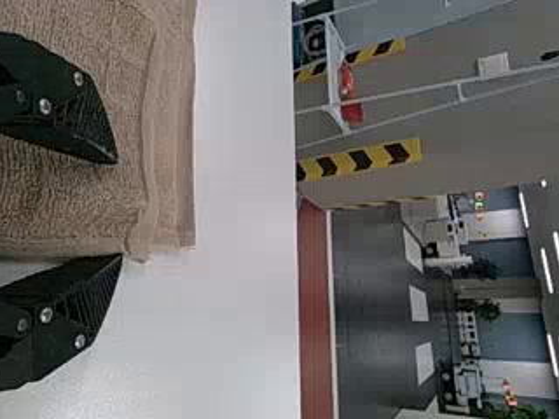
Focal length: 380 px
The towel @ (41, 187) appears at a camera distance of 15.9 cm.
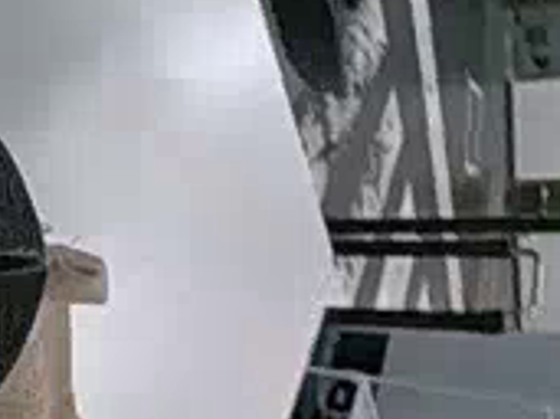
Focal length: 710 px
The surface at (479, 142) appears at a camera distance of 645.1 cm.
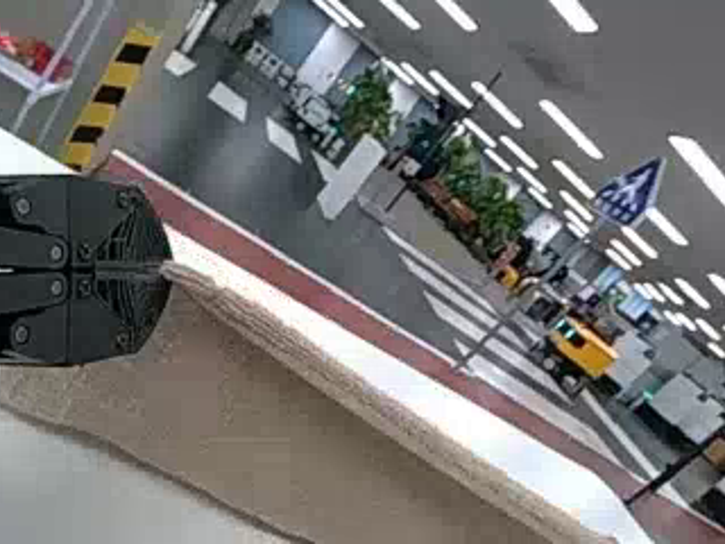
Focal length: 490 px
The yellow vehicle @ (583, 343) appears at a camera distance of 592.5 cm.
